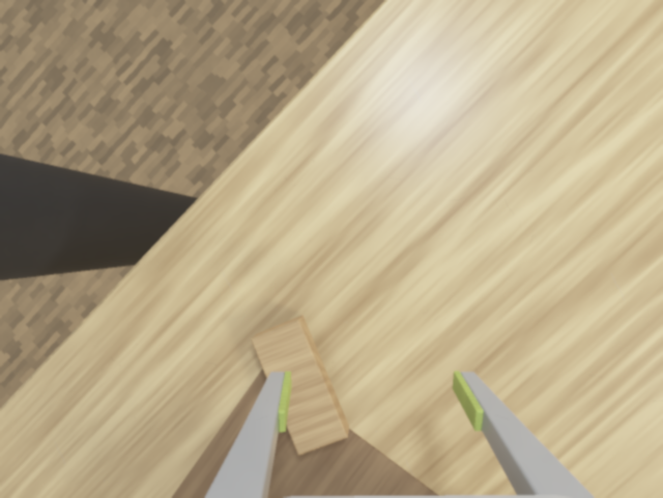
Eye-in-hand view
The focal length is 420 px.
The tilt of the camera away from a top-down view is 6 deg.
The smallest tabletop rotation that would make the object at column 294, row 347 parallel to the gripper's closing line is 67 deg.
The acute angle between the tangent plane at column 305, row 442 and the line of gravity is 90 deg.
